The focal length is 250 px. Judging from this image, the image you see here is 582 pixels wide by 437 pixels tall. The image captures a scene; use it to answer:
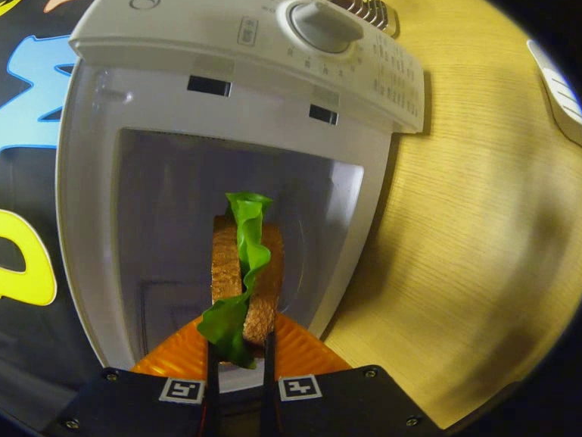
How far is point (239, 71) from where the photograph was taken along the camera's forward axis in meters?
0.097

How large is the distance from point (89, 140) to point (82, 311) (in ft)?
0.394

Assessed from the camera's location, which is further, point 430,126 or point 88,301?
point 430,126

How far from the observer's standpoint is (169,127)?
101 mm

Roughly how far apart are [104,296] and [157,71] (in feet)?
0.488

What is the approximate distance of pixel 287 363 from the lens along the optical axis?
84mm

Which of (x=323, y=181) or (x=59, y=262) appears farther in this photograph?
(x=59, y=262)

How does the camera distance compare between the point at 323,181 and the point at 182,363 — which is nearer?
the point at 182,363

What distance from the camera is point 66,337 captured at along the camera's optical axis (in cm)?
34.2

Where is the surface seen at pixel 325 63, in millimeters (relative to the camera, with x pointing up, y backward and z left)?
(89, -100, -23)

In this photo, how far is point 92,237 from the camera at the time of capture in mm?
93

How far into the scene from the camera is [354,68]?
4.31 inches

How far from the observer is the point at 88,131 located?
0.074 meters

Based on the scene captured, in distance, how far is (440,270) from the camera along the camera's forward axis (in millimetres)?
172

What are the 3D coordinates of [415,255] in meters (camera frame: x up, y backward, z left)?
(-0.037, -0.194, -0.114)

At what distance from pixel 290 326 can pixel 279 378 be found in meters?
0.050

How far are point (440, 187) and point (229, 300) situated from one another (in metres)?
0.185
